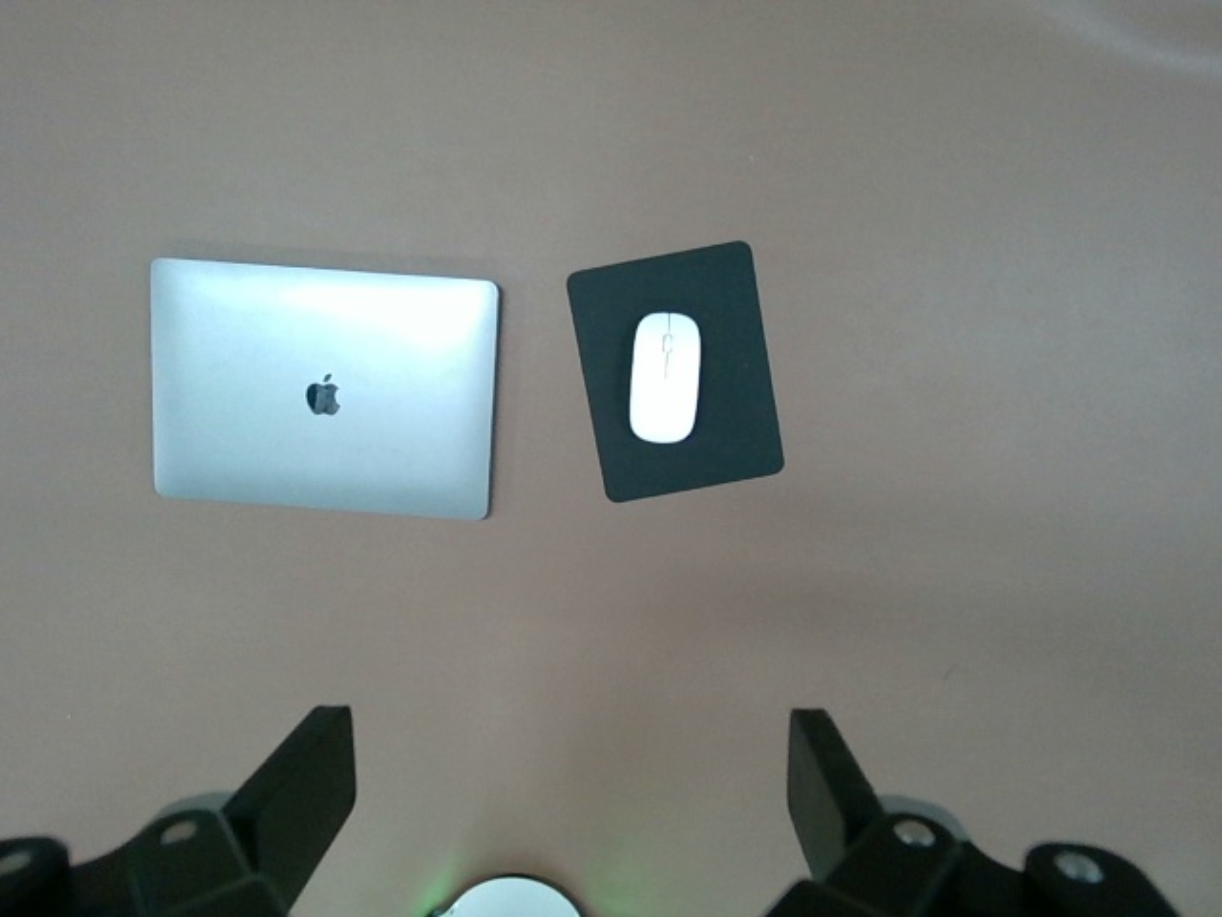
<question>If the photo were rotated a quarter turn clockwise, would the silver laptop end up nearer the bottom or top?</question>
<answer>Top.</answer>
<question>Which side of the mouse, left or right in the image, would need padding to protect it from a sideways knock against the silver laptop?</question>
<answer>Left.</answer>
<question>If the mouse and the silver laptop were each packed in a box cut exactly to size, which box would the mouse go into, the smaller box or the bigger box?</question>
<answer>The smaller box.</answer>
